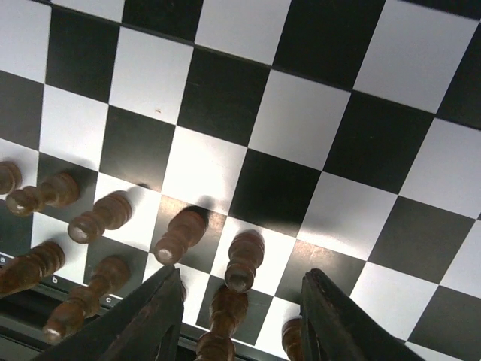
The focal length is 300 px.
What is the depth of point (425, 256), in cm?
12.1
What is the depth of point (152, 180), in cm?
13.2
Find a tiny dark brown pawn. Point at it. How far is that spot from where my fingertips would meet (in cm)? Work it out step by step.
Where the fingertips would meet: pixel (244, 284), depth ~ 9.5 cm
Tiny dark brown pawn: pixel (110, 213), depth ~ 12.7 cm
Ahead = object depth - fingertip depth = 12.7 - 9.5 = 3.2 cm
Right of the fingertips ~ -5.7 cm
Down from the fingertips ~ -1.9 cm
Straight-line distance = sqrt(ahead**2 + right**2 + down**2) = sqrt(3.2**2 + (-5.7)**2 + (-1.9)**2) = 6.8 cm
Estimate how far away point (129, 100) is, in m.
0.124
